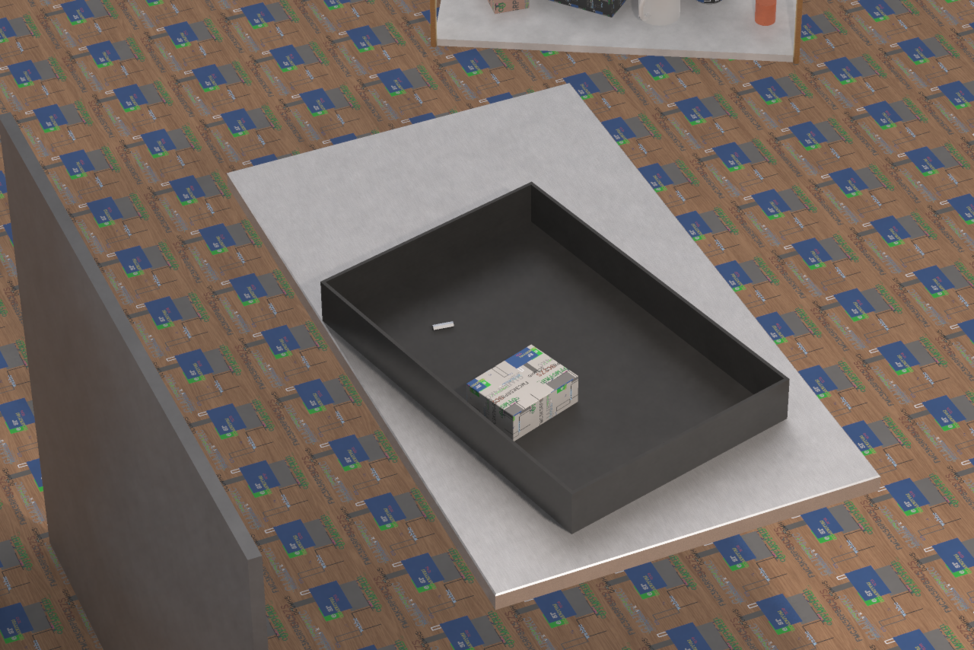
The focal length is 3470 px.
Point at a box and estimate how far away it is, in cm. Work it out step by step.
Position in the image: (523, 392)
Edge pixels: (484, 416), (563, 367)
Size in pixels = √((563 − 484)² + (416 − 367)²) = 93 px
Real size ≈ 13.8 cm
Distance from the camera = focal length × real size / size in pixels = 3470 × 13.8 / 93 = 514.9 cm
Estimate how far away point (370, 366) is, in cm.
512.5
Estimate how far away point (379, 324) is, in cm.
519.6
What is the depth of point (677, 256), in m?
5.323
